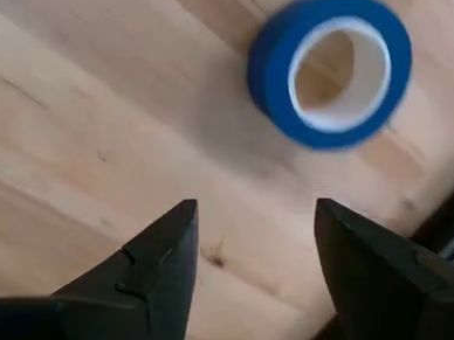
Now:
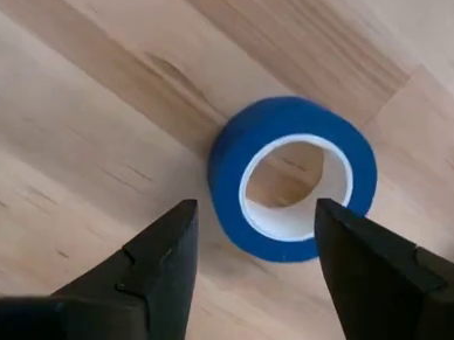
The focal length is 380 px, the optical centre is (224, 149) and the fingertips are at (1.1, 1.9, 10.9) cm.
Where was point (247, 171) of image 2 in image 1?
[294, 61]
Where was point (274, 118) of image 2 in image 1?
[318, 6]
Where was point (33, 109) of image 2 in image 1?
out of view
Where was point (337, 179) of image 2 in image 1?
[373, 68]
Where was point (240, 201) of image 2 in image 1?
[290, 92]
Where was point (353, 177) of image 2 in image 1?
[393, 63]
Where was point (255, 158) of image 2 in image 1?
[301, 47]
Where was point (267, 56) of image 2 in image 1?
out of view
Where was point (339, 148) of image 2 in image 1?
[379, 34]
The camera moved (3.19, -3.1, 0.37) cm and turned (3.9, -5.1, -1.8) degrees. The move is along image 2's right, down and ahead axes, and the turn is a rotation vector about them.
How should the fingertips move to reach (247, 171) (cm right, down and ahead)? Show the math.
In image 1: (294, 61)
Lens distortion: small
Without the rotation = (294, 61) rotated by (-3.9, 5.1, 1.8) degrees = (331, 89)
Shift in x = 331 - 247 = 84 px
Pixels from centre = 331 - 224 = 107 px
Depth = (focal length * move right - pixels from centre * move ahead) / shift = (380 * 3.19 - 107 * 0.37) / 84 = (1212.2 - 39.59) / 84 = 1172.61 / 84 = 14.0 cm
Right of the camera = (x - centre x) * depth / focal length = (247 - 224) * 14.0 / 380 = 0.8 cm
Down from the camera = (y - centre y) * depth / focal length = (171 - 149) * 14.0 / 380 = 0.8 cm
From the fingertips = (right, down, depth) - fingertips = (0.8, 0.8, 14.0) - (1.1, 1.9, 10.9) = (-0.3, -1.1, 3.1) cm
Between the fingers? no
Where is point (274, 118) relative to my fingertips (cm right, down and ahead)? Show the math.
In image 1: (318, 6)
Lens distortion: small
Without the rotation = (318, 6) rotated by (-3.9, 5.1, 1.8) degrees = (356, 35)
Shift in y = 35 - 118 = -83 px
Pixels from centre = 35 - 149 = -114 px
Depth = (focal length * move down - pixels from centre * move ahead) / shift = (380 * (-3.1) - (-114) * 0.37) / (-83) = (-1178 - (-42.18)) / (-83) = -1135.82 / (-83) = 13.7 cm
Right of the camera = (x - centre x) * depth / focal length = (274 - 224) * 13.7 / 380 = 1.8 cm
Down from the camera = (y - centre y) * depth / focal length = (118 - 149) * 13.7 / 380 = -1.1 cm
From the fingertips = (right, down, depth) - fingertips = (1.8, -1.1, 13.7) - (1.1, 1.9, 10.9) = (0.7, -3.0, 2.8) cm
Between the fingers? no
